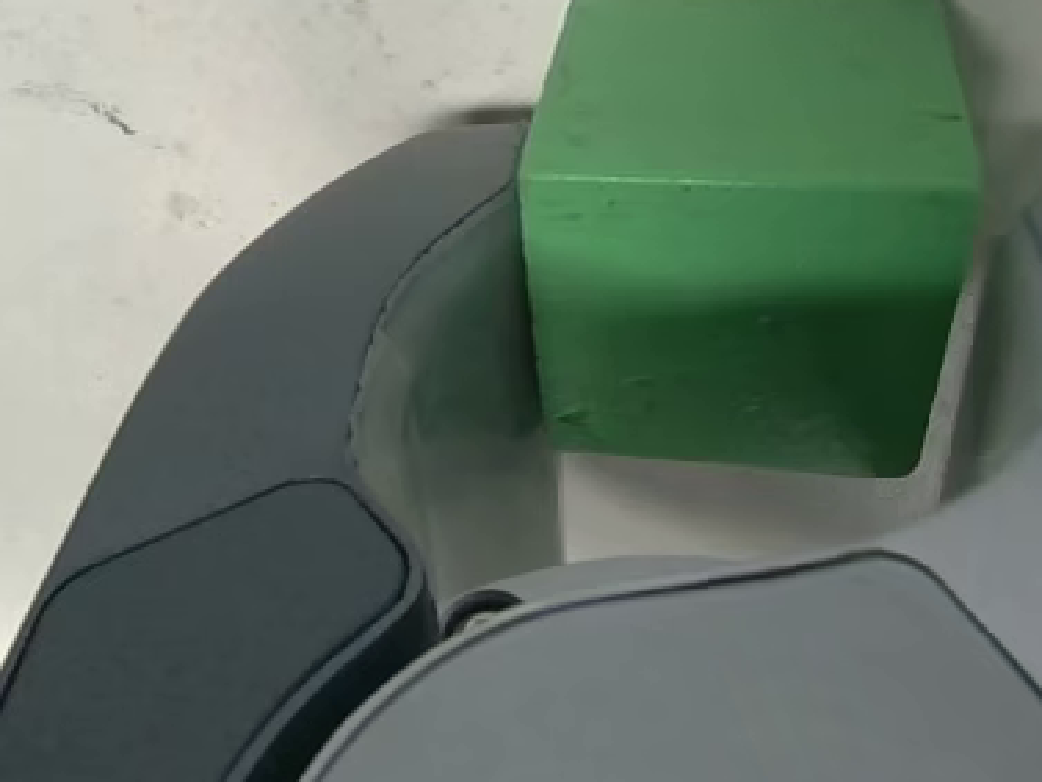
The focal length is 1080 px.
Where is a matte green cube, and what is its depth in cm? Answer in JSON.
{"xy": [747, 172], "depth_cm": 9.3}
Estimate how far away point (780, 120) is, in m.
0.099
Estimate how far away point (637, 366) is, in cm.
10.6
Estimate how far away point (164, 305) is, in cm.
17.8
